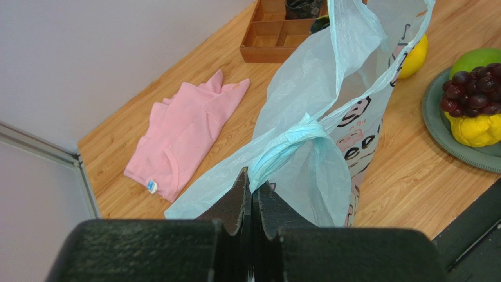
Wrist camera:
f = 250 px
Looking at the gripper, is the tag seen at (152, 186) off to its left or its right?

Pretty sure it's left.

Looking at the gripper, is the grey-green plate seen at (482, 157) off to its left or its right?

Pretty sure it's right.

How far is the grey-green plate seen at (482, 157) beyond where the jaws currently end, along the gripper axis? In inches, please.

6.1in more.

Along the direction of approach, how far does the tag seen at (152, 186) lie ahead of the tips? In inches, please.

7.5in or so.

